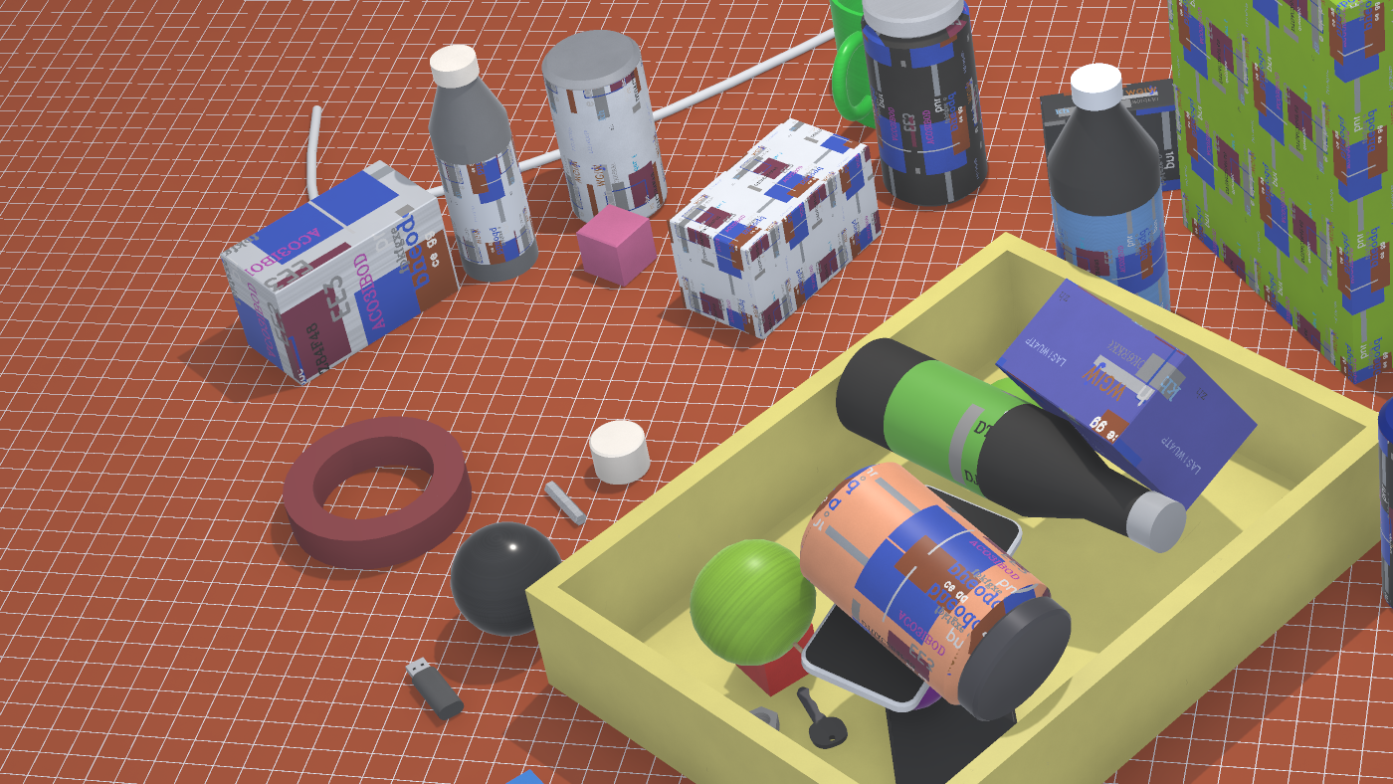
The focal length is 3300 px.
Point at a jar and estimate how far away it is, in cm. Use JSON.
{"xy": [934, 590], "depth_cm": 173.1}
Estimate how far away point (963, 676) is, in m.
1.72
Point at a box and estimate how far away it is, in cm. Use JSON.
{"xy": [340, 272], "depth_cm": 212.7}
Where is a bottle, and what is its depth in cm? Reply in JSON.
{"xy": [995, 444], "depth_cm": 185.3}
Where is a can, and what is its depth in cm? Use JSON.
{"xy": [604, 123], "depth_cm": 216.8}
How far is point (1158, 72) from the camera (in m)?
2.27
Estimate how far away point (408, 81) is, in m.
2.40
